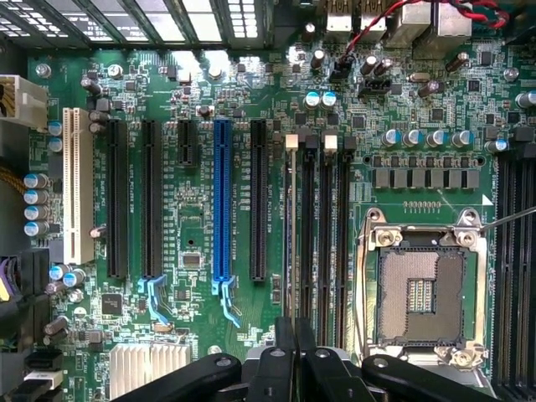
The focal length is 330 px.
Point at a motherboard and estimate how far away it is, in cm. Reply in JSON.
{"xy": [226, 192], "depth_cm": 18.6}
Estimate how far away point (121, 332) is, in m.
0.20
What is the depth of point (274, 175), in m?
0.19
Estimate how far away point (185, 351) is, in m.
0.19
